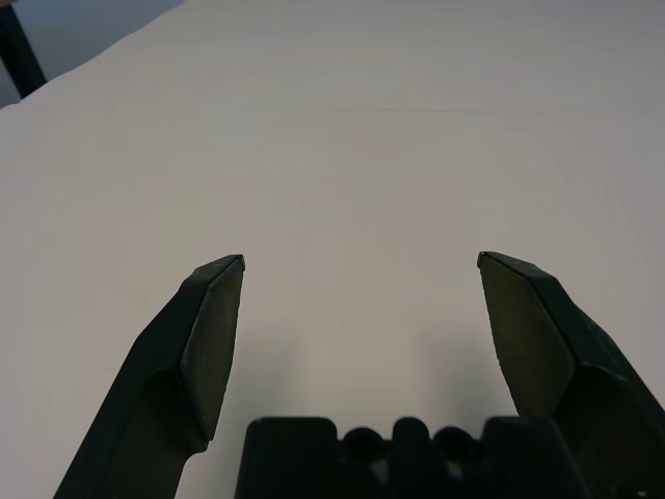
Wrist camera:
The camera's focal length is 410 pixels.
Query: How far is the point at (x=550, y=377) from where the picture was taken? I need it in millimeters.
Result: roughly 85 mm
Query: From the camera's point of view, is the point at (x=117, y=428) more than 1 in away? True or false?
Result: true
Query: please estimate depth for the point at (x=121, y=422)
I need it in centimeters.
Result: roughly 6.7 cm
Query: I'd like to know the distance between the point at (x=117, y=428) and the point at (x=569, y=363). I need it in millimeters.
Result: roughly 82 mm
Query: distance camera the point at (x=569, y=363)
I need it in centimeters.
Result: roughly 7.8 cm
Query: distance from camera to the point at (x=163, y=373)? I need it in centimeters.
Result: roughly 7.7 cm
